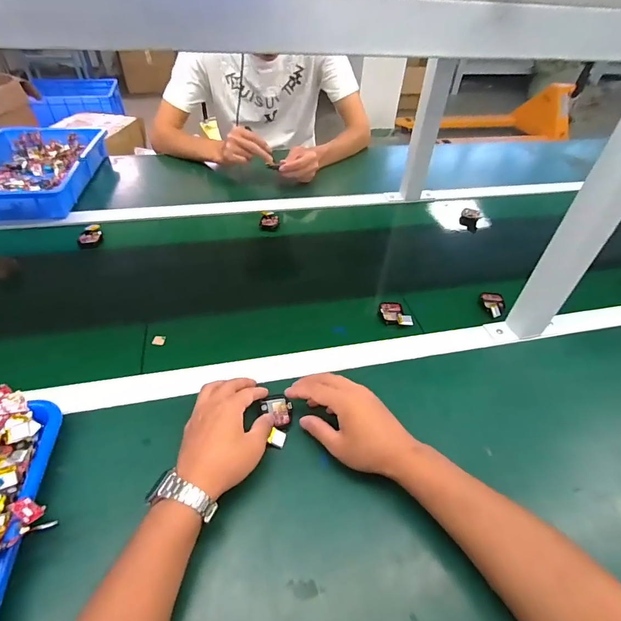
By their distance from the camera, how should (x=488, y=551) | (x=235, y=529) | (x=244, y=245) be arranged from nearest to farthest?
(x=488, y=551), (x=235, y=529), (x=244, y=245)

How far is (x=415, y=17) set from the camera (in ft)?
0.995

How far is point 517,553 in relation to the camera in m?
0.320

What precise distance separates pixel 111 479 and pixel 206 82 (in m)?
0.920

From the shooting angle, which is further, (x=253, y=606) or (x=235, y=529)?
(x=235, y=529)

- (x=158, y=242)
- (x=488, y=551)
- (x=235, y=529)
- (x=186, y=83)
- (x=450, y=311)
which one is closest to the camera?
(x=488, y=551)

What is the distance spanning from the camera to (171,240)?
32.40 inches

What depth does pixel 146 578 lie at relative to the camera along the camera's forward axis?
0.296m

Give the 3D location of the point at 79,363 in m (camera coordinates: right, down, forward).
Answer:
(-0.396, 0.090, 0.662)

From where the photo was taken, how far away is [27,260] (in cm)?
108.3

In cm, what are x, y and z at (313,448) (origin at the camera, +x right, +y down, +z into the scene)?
(0.4, 15.5, 43.5)

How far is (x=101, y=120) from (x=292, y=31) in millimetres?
2476

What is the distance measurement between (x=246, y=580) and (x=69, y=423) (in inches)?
10.38

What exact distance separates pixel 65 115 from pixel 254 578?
2.740 metres

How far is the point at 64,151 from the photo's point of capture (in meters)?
0.883

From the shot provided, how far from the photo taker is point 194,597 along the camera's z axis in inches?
13.20

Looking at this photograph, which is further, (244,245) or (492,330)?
(244,245)

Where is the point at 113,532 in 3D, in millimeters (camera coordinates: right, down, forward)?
(-230, 259, 457)

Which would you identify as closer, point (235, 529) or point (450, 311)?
point (235, 529)

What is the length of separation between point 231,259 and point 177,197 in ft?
1.424

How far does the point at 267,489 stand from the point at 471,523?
198 millimetres

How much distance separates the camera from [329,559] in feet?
1.205

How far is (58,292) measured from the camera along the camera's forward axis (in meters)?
1.122
